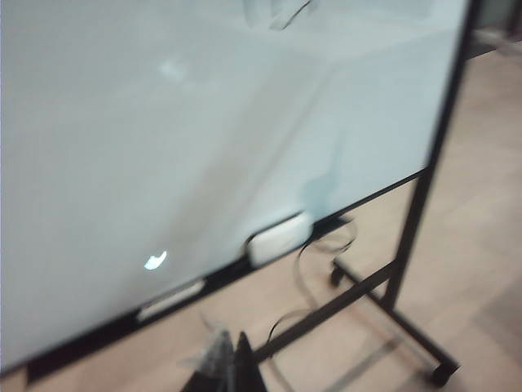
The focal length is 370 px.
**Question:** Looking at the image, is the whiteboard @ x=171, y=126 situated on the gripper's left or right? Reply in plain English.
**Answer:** Left for the whiteboard.

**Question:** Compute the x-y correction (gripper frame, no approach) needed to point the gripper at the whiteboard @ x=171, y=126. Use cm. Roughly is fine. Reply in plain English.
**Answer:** Move the gripper 11 centimetres to the left and 7 centimetres down.

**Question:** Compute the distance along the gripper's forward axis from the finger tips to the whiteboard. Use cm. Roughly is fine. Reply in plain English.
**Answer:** The whiteboard: 38 centimetres.

